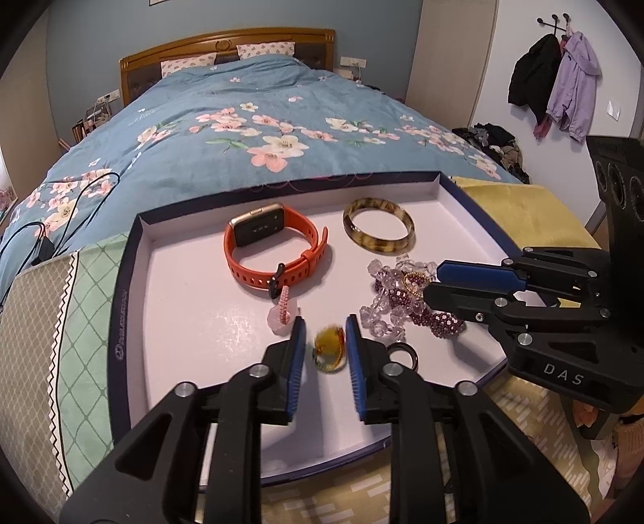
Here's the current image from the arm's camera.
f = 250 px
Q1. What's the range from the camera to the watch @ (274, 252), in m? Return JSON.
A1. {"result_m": 0.179}

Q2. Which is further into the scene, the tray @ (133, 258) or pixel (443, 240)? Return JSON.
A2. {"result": "pixel (443, 240)"}

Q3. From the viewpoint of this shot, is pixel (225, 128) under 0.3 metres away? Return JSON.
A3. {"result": false}

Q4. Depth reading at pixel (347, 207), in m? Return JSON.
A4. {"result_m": 0.210}

